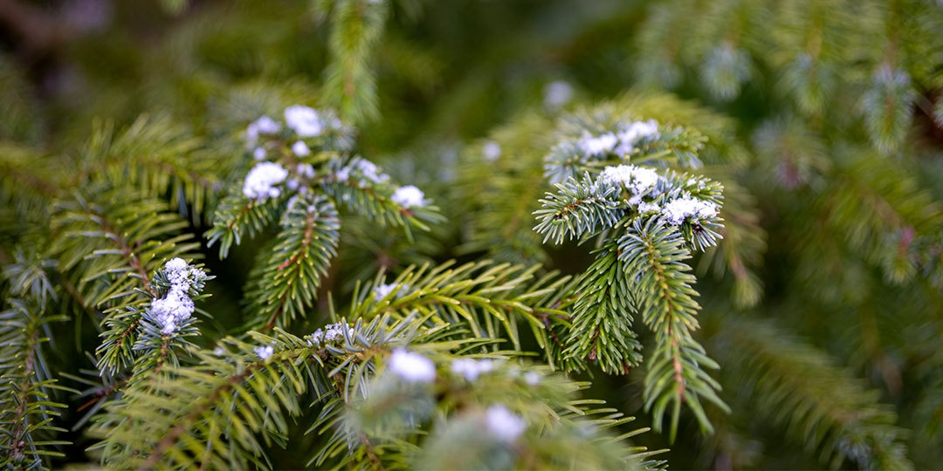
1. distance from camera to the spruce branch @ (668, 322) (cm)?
21.3 centimeters
